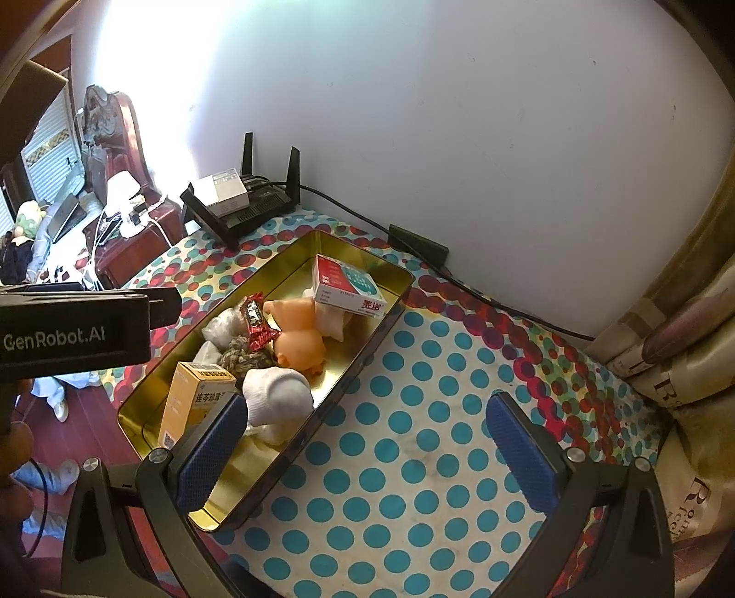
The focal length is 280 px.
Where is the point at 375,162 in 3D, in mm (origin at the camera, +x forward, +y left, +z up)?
(370, -13, 218)

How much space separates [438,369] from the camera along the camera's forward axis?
1.018 feet

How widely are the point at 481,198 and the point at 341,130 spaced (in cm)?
22.6

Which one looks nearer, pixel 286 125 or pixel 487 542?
pixel 487 542

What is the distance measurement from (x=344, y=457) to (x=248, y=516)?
0.111m

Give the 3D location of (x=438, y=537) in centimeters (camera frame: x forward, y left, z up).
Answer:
(19.6, -6.6, -20.9)

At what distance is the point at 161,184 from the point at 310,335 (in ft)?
3.573

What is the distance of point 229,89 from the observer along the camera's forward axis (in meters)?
0.389

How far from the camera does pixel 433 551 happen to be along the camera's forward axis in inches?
7.35

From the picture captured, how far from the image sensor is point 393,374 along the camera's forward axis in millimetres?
302

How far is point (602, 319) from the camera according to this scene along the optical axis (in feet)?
0.985

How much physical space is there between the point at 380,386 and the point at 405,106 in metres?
0.340

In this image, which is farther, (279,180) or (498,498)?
(279,180)

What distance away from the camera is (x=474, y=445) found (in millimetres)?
256

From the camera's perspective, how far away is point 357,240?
43.6cm

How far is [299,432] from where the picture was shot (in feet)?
0.672

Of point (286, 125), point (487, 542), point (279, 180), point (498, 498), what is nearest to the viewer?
point (487, 542)

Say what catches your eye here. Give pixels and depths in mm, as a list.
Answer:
- dotted worktop (413, 459): 246 mm
